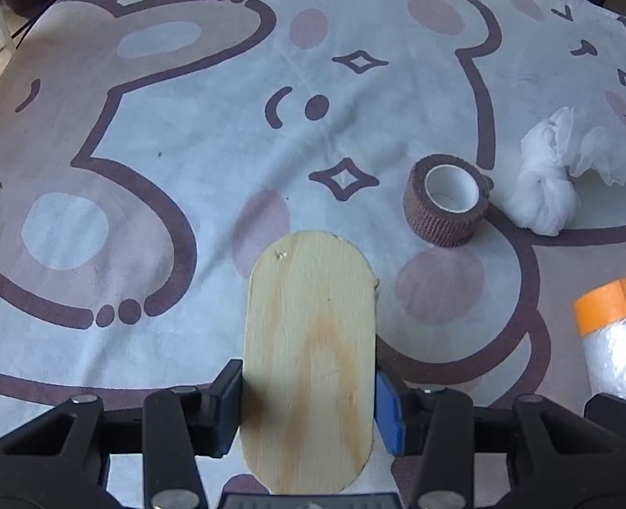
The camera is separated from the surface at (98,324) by 0.21 metres.
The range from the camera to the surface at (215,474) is 0.18 metres.
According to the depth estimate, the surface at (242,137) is 0.26 metres from the camera.
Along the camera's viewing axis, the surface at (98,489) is 0.06 metres out.
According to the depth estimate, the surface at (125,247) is 0.23 metres from the camera.
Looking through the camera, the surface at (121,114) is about 0.27 metres away.
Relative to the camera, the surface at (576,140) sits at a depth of 0.22 metres.
